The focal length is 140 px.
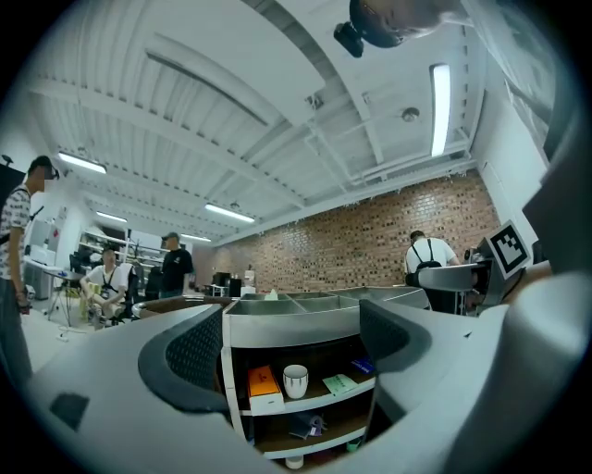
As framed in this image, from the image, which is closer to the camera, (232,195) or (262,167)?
(262,167)

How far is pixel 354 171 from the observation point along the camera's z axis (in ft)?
7.649

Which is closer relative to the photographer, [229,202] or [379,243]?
[379,243]

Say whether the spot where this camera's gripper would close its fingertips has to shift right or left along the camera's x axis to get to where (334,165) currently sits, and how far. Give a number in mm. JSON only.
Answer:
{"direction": "right", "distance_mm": 650}

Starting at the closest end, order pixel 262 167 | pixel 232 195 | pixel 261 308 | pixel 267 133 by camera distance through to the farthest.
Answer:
pixel 261 308, pixel 267 133, pixel 262 167, pixel 232 195

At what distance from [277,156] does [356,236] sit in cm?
191.9

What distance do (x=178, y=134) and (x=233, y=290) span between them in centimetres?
419.2

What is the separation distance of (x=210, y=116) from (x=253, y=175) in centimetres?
113.2

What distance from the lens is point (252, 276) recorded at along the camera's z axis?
3.899 m

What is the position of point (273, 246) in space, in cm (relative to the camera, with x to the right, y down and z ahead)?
(-59.4, 32.1, 380.6)

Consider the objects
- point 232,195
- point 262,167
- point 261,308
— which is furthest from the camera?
point 232,195

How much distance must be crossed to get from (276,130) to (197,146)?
109.5cm

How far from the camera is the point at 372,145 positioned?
160.1 cm

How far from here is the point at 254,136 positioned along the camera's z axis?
65.08 inches

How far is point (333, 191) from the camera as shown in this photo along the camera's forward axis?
2.965 meters

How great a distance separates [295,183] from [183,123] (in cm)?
215.4

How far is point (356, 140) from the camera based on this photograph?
1.689 metres

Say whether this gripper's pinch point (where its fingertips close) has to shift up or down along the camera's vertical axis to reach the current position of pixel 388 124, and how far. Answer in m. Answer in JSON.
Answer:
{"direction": "up", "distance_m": 1.518}

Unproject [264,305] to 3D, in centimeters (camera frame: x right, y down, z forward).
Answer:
(-11.6, 26.3, 48.8)

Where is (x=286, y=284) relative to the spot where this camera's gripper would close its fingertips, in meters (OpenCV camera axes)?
(-0.213, 1.127, 3.102)

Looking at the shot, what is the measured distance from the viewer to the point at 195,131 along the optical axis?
4.638 feet

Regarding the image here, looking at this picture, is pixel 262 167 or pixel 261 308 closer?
pixel 261 308

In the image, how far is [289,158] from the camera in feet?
6.854

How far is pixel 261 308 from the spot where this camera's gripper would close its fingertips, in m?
0.451

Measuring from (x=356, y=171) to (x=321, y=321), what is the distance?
2659 millimetres

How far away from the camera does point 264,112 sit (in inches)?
42.69

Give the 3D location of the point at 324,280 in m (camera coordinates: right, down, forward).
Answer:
(0.569, 0.876, 2.618)
